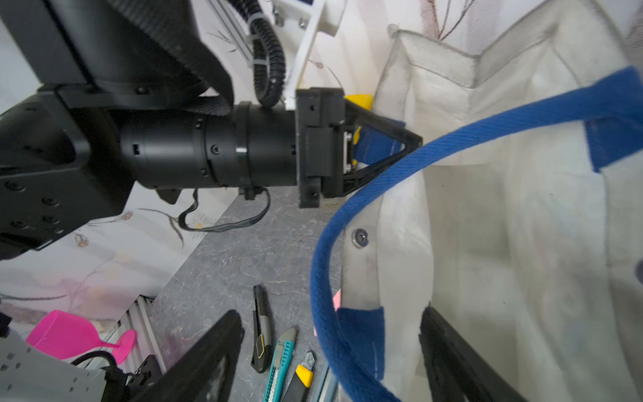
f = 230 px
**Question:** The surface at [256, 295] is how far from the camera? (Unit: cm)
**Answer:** Estimated at 48.6cm.

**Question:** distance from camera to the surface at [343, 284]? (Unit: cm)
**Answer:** The camera is 14.6cm from the surface at [343, 284].

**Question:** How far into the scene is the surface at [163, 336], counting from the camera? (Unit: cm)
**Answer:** About 55.6cm from the camera.

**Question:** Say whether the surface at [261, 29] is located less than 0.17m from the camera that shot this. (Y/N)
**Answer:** Y

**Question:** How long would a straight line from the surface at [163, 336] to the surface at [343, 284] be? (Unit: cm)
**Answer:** Around 64.0cm, point to point.

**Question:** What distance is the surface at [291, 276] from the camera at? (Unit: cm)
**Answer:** It's 48.8cm away.

